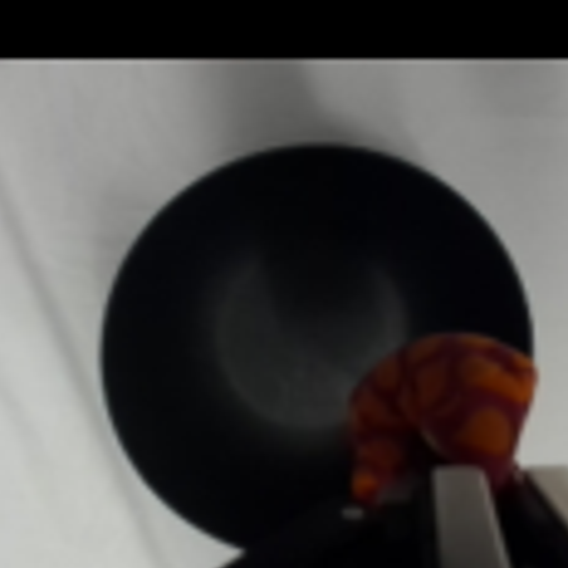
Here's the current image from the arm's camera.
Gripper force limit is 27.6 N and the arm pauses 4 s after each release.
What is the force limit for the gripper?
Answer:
27.6 N
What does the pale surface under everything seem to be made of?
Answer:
White fabric, like a cloth
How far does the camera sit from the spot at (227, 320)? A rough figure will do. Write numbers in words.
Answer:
Thirty centimetres
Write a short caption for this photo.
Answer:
A gripper holding a patterned orange object by a black bowl.
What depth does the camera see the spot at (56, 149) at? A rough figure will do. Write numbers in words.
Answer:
Twenty-nine centimetres
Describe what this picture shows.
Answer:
Seen from above, a gripper holds a curved orange and dark red object over the edge of a round black bowl on a white cloth.
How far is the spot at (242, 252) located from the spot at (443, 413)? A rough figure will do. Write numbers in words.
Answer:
Eighteen centimetres
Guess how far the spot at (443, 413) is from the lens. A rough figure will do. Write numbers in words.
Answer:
Thirteen centimetres
